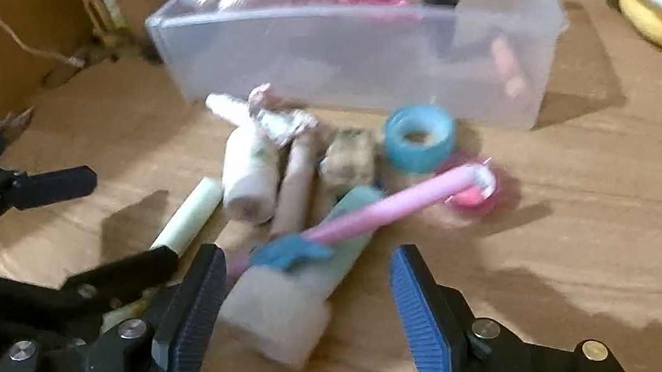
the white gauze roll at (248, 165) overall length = 5.2 cm
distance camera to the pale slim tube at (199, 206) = 19.9 cm
